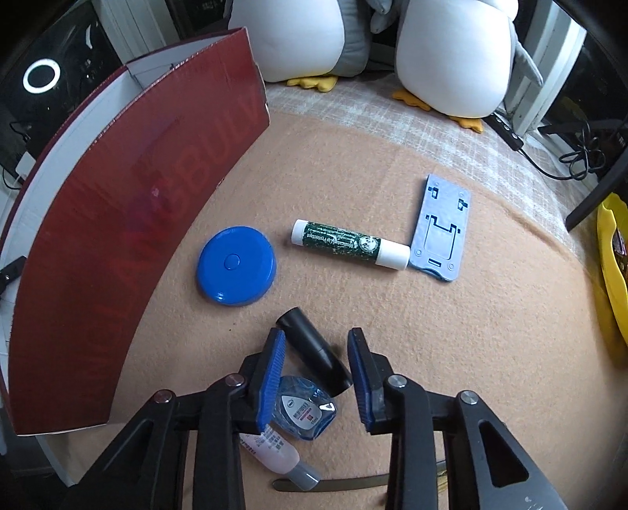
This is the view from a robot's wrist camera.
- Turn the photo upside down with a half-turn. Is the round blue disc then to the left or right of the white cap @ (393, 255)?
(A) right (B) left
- (A)
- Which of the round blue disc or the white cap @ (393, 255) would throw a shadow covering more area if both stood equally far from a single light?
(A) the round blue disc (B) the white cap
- (A)
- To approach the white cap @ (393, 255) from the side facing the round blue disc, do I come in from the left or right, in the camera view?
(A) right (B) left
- (B)
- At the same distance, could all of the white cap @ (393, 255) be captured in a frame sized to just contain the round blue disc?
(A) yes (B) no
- (A)
